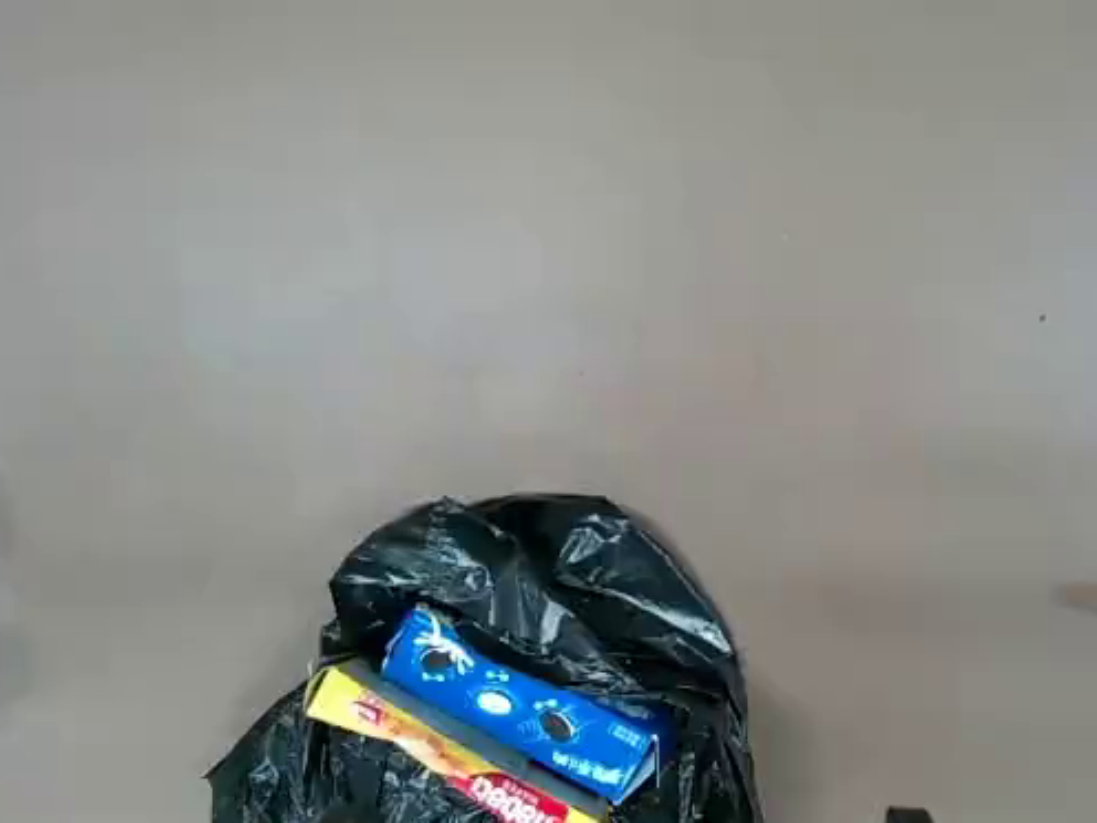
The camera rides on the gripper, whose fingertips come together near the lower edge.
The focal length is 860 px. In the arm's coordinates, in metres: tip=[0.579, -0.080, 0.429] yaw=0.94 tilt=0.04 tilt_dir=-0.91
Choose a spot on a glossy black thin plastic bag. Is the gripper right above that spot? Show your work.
Glossy black thin plastic bag: pixel (556, 585)
Spot straight below the gripper: (686, 511)
Error right in the image ≈ -0.077 m
Error up in the image ≈ -0.035 m
Image right, in the arm's axes = (cos(yaw), sin(yaw)) = (cos(0.94), sin(0.94)) = (0.590, 0.808)
Image up, in the arm's axes = (-sin(yaw), cos(yaw)) = (-0.808, 0.590)
Move = error right × image right + error up × image up = -0.077 × (0.590, 0.808) + (-0.035) × (-0.808, 0.590) = (-0.017, -0.083) m
Target = tip + move = (0.579, -0.080) + (-0.017, -0.083) = (0.562, -0.163) m
Length of the move = √((-0.017)² + (-0.083)²) = 0.085 m
Lined up (within 0.02 m)? 0.085 ≥ 0.02, so no
